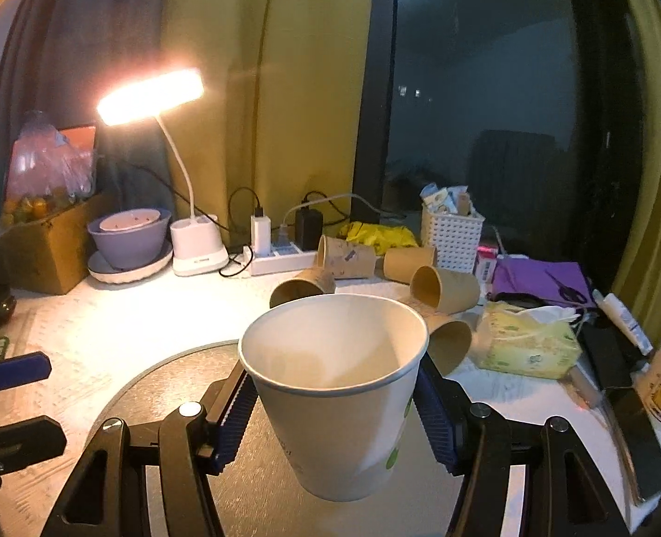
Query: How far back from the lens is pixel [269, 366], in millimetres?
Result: Approx. 117mm
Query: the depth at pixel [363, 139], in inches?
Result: Approx. 20.3in
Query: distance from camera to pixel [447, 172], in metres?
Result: Approx. 0.606m
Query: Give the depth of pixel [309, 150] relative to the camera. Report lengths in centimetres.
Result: Approx. 46.9cm
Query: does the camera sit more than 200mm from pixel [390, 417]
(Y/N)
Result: N
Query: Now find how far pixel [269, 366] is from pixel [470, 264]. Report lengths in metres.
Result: Approx. 0.450m
